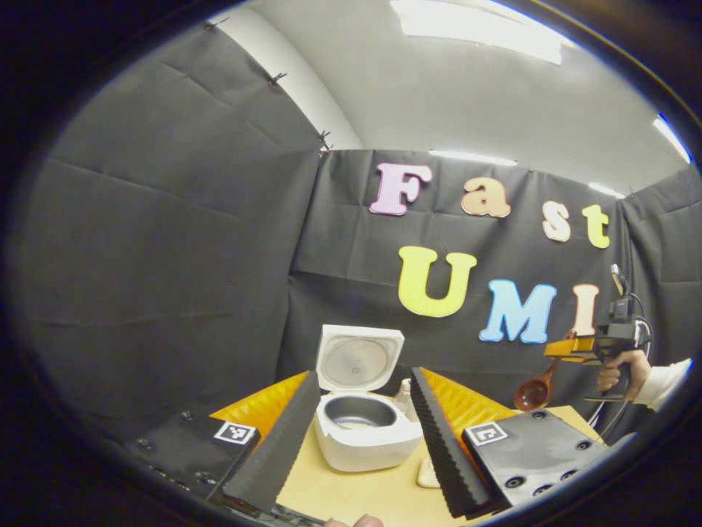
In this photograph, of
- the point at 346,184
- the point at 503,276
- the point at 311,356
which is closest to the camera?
the point at 503,276

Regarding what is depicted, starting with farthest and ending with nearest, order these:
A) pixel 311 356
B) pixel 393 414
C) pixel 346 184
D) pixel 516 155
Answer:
pixel 516 155, pixel 346 184, pixel 311 356, pixel 393 414

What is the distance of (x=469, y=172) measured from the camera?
1.10m

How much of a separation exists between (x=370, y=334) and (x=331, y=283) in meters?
0.53

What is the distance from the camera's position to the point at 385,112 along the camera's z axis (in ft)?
7.46

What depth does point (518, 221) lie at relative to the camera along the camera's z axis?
0.96 m

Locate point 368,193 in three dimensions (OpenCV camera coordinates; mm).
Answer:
(96, -444, 1251)

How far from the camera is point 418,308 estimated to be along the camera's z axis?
1.02 m

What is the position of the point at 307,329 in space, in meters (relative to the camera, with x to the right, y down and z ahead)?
(-0.228, 0.385, 1.146)

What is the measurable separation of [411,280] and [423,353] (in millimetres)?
399

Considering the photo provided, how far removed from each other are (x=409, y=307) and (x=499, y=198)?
807 mm

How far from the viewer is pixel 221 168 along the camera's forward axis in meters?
0.70

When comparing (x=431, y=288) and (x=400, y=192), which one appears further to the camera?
(x=400, y=192)

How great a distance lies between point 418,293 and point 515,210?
2.386 feet

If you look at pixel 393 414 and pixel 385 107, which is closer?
pixel 393 414

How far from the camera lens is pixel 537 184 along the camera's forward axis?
944 millimetres

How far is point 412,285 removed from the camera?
3.459 ft

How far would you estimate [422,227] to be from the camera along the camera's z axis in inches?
43.87

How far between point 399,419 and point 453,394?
0.61 m

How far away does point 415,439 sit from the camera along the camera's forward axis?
16.55 inches

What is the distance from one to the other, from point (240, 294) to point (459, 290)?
96.9 cm

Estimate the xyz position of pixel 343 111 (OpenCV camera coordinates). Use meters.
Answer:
(-0.141, -2.229, 2.432)
